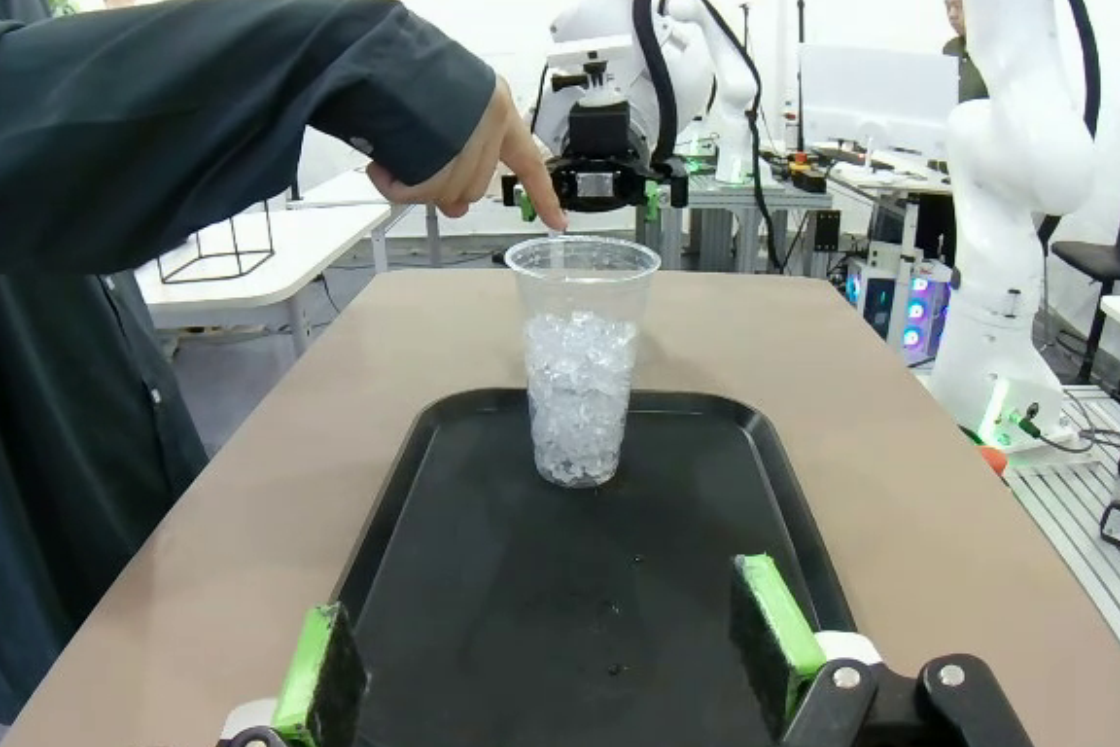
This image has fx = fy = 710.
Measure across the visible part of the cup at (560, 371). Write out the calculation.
Physical size ~ 15.6 cm
Opposite edges: (539, 473), (588, 237)
Size in the image = sqrt((588 - 539)**2 + (473 - 237)**2) = 241 px
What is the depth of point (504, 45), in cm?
309.6
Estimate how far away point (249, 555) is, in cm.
40.2
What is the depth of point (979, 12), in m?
0.550
